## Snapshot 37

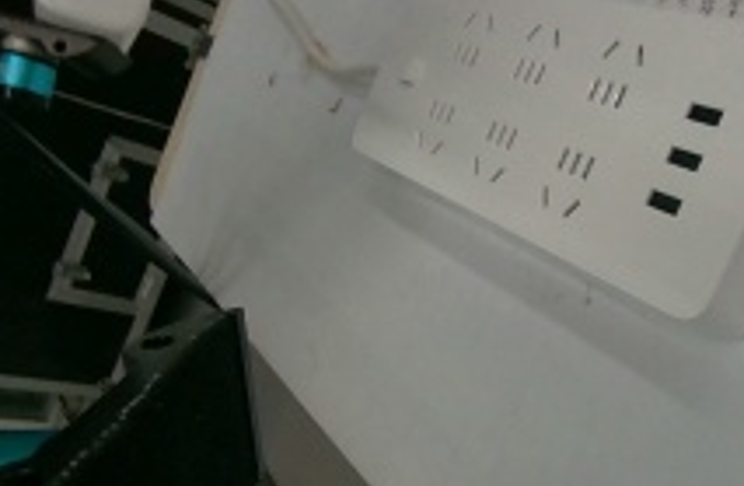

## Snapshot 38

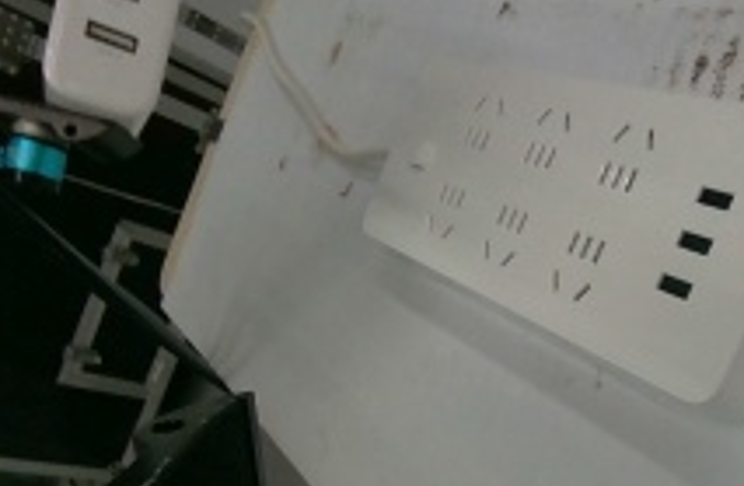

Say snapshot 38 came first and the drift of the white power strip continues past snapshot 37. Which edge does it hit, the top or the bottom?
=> The top
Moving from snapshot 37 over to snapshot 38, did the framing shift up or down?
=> Up
